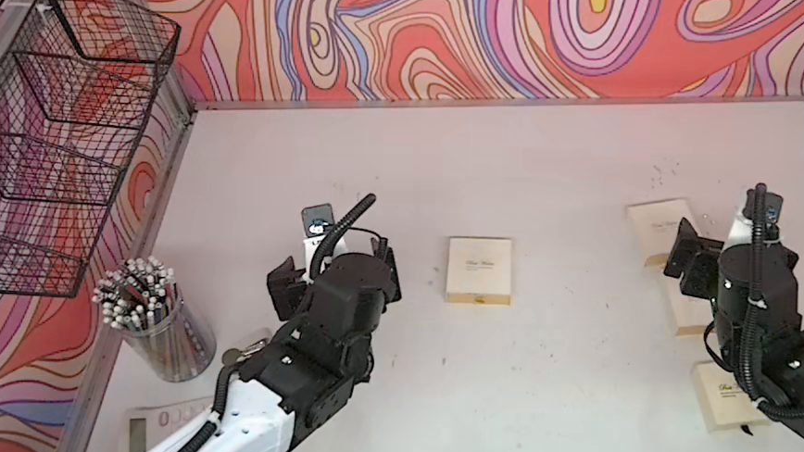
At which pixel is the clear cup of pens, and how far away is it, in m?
(143, 298), 0.777 m
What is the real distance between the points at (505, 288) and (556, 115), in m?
0.422
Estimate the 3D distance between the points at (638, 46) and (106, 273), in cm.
87.9
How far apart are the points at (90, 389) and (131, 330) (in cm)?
24.5
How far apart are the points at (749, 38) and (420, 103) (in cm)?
58.8
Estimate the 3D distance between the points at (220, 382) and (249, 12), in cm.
72.7
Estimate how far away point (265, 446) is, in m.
0.544
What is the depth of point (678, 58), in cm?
119.6
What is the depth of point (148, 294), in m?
0.778
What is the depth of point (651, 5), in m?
1.119
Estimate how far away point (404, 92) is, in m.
1.244
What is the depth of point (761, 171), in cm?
112.8
